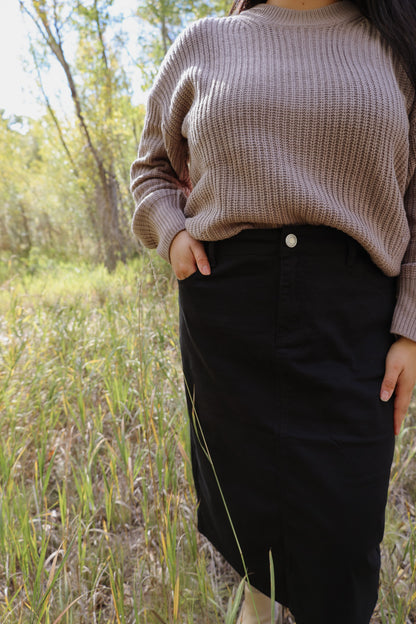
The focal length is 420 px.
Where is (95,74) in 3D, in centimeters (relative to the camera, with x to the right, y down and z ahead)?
(-136, -287, 513)

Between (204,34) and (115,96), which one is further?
(115,96)

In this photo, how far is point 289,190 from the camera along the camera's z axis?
84cm

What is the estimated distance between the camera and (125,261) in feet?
18.4

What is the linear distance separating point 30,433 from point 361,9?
68.5 inches

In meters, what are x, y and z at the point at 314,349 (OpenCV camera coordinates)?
(0.22, 0.08, 0.88)

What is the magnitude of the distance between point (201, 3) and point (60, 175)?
772cm

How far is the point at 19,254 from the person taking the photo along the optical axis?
418 inches

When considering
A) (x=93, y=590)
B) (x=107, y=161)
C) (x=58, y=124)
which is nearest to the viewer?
(x=93, y=590)

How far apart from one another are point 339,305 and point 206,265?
0.31 metres

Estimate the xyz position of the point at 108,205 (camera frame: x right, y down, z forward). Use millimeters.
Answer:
(-1319, -1411, 5625)

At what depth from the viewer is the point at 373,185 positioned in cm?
88

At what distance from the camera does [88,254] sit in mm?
8125

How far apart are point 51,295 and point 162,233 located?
3.02 metres

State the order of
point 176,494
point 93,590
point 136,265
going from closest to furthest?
point 93,590, point 176,494, point 136,265

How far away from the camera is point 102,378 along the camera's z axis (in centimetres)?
214

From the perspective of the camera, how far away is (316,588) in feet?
2.99

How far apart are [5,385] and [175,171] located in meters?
1.21

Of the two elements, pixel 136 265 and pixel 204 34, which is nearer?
pixel 204 34

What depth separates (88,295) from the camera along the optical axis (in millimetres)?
3512

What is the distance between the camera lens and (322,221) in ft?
2.78

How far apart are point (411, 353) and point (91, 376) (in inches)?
63.9

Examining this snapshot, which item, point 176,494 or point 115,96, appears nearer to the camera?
point 176,494
